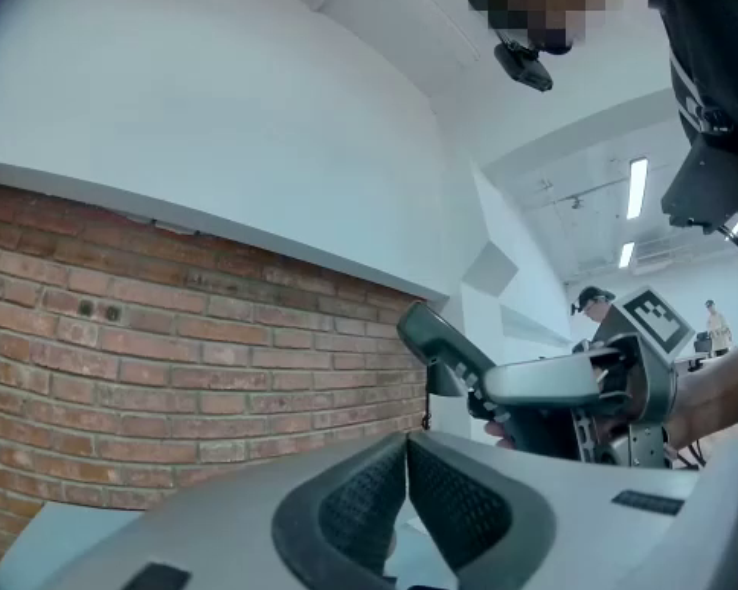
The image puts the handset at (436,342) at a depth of 17.1 centimeters.
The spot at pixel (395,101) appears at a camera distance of 115.2 centimeters.
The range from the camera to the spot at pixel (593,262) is 370.3 centimeters.
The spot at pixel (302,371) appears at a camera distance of 63.6 centimeters.
